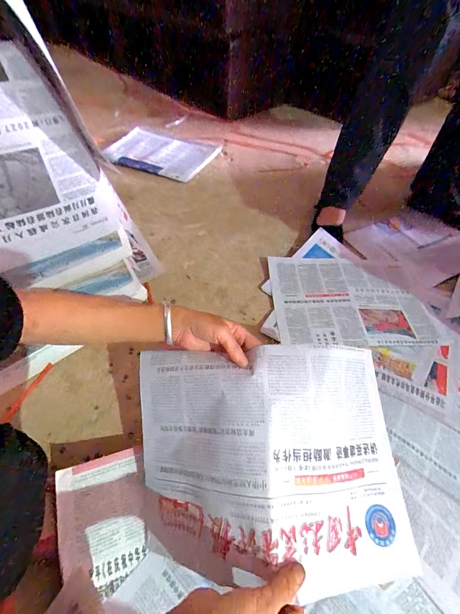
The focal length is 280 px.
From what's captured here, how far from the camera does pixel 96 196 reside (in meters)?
0.494

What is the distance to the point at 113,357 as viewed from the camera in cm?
58.8

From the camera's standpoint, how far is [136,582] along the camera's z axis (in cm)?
37.6

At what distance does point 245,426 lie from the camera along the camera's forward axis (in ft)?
1.144

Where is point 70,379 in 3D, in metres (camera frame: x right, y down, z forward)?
(-0.314, 0.142, 0.556)

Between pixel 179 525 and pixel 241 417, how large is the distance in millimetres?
170

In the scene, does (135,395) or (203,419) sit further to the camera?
(135,395)

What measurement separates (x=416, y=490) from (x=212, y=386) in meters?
0.368

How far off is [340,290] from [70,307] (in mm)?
592

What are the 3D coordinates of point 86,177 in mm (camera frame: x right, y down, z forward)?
(-236, -212, 466)

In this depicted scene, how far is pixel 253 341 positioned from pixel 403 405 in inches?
13.08

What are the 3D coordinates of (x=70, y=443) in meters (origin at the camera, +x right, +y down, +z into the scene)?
(-0.271, 0.232, 0.484)

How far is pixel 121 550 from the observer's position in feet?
1.283

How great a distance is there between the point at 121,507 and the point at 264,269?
1.898 feet

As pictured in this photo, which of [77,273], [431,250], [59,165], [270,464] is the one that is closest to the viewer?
[270,464]

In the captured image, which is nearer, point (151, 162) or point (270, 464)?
point (270, 464)

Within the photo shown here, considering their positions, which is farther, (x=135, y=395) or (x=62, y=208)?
(x=135, y=395)

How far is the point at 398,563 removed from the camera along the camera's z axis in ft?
1.118

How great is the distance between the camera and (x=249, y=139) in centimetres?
127.8

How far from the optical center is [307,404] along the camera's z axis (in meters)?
0.361

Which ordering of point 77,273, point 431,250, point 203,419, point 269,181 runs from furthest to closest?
point 269,181, point 431,250, point 77,273, point 203,419

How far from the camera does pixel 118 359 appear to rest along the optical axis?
1.924ft

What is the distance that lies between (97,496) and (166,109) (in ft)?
4.937
